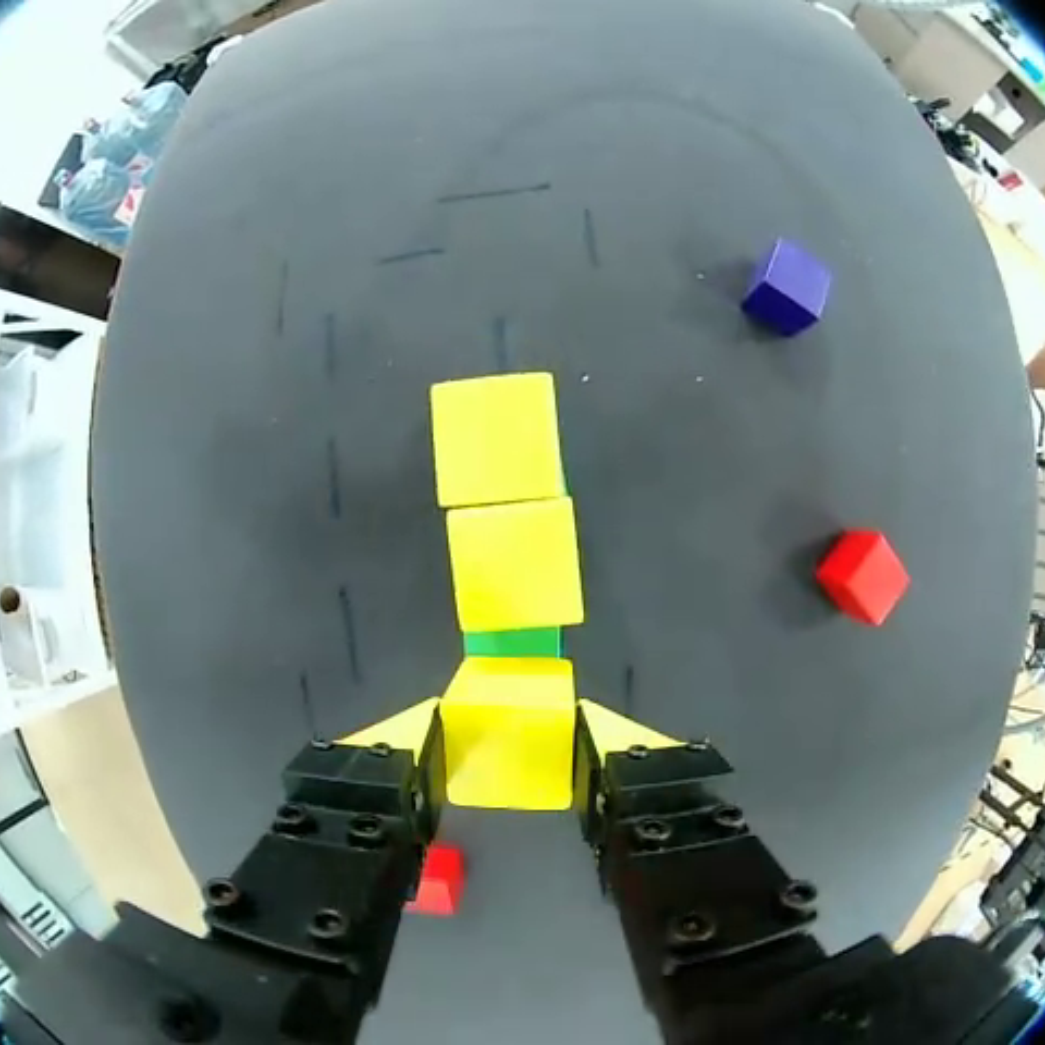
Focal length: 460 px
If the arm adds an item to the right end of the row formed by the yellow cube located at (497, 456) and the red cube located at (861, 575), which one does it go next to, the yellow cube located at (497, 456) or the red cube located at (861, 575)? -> The red cube.
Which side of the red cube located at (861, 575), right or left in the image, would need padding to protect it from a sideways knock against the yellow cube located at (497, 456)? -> Left.
